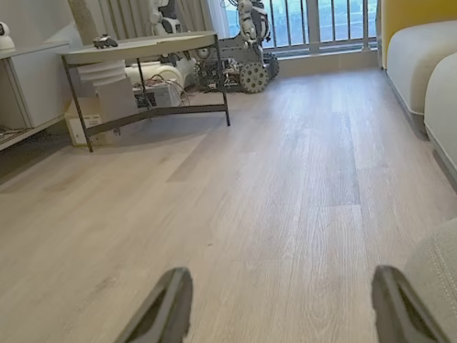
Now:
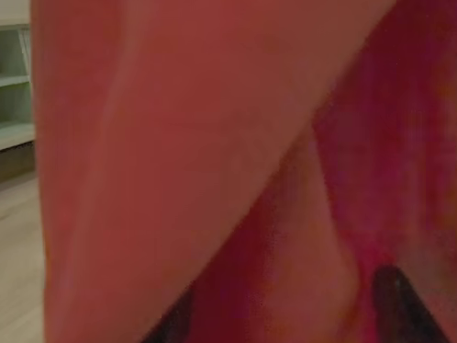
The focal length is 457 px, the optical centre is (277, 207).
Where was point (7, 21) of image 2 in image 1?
out of view
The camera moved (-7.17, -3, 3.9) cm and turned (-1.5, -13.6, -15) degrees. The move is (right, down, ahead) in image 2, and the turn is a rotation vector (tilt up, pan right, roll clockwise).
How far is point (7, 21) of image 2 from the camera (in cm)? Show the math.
Match in image 1: out of view, so can't triangulate
Depth by eye ≈ 137.9 cm
